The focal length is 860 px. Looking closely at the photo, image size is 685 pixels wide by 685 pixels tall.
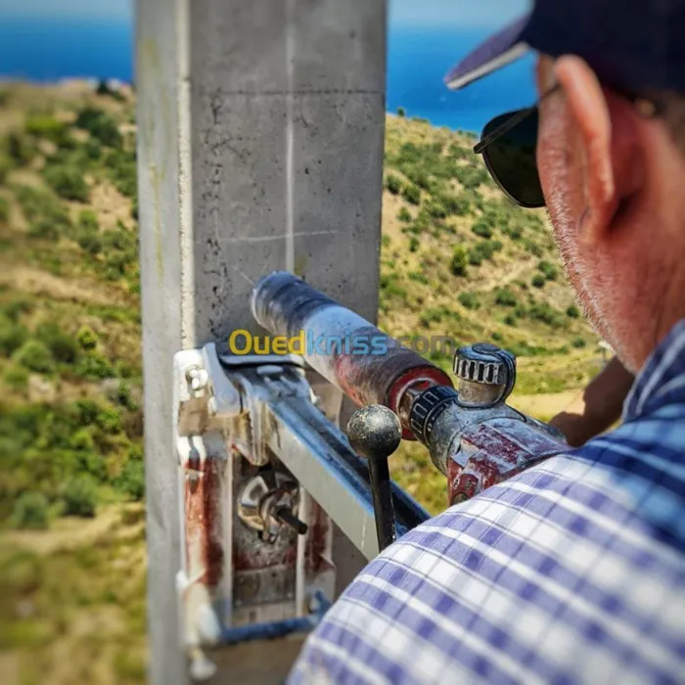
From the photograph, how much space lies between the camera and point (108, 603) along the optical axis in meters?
7.84

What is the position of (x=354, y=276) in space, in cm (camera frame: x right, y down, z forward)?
(4, -22, 291)

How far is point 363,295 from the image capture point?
9.67ft

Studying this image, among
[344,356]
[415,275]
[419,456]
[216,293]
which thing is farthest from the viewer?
[415,275]

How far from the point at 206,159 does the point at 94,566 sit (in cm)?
682

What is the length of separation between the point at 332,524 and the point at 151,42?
1.64m

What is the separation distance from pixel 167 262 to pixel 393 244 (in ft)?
36.0

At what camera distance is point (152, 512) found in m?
3.45

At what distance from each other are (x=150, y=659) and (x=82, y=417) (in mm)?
6745

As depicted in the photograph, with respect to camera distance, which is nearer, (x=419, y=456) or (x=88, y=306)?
(x=419, y=456)

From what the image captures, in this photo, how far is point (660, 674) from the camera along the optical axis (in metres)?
0.61

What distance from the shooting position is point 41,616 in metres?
7.59

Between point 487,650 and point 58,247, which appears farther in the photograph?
point 58,247

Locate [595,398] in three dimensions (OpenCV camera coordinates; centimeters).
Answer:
(61, 14, 207)

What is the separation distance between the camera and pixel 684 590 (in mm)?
628

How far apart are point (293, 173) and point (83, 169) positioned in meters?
11.3

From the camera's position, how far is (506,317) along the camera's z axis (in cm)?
1259

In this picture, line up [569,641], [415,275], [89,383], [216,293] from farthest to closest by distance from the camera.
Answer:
[415,275], [89,383], [216,293], [569,641]

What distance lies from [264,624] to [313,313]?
113cm

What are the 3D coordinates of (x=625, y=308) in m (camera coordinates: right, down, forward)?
(0.27, -0.03, 0.81)

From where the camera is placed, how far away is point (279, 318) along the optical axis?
8.28ft

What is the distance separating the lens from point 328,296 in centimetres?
285

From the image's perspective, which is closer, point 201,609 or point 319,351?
point 319,351
